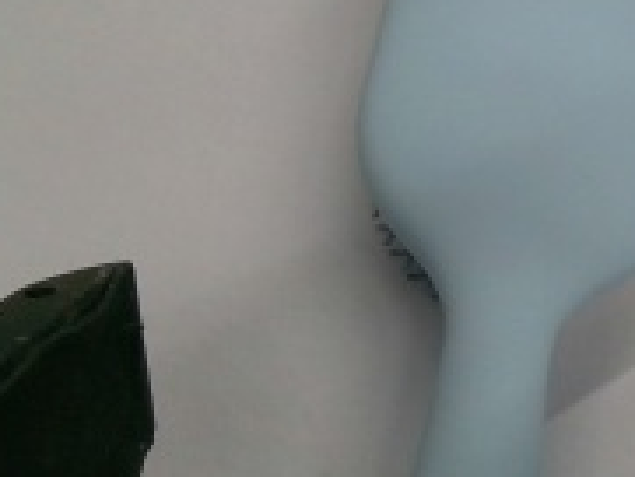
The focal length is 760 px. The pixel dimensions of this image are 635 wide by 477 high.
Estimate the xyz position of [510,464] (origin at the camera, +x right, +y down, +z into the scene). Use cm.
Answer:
(3.3, 3.9, 12.6)

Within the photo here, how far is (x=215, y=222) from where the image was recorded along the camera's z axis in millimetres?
181

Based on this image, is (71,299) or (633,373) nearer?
(71,299)

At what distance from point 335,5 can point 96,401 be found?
156 mm

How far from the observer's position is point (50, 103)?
197 millimetres

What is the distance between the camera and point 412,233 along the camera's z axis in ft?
0.484

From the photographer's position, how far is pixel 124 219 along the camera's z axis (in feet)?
0.597

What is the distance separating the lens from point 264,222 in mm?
181

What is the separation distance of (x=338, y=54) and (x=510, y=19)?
0.186ft

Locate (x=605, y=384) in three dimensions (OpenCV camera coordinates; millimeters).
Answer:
(64, 33, 161)

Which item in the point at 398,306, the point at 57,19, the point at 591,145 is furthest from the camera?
the point at 57,19

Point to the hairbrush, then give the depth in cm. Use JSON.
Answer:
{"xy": [524, 222], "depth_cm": 14.2}

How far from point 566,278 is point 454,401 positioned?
0.105 feet

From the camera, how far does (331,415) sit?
6.26 inches

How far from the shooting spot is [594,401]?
0.159m

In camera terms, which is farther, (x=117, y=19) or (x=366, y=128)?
(x=117, y=19)

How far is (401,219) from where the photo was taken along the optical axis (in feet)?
0.487

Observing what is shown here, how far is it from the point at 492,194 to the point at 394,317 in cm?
4.0
